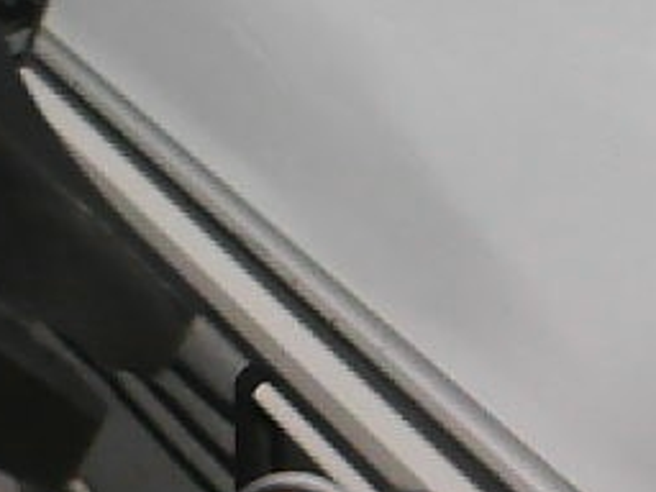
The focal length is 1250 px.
[INFO] closer one (pixel <73, 329>, pixel <183, 459>): pixel <73, 329>
[INFO] closer one (pixel <539, 298>, pixel <301, 152>): pixel <539, 298>
[INFO] closer one (pixel <303, 431>, pixel <616, 149>): pixel <616, 149>
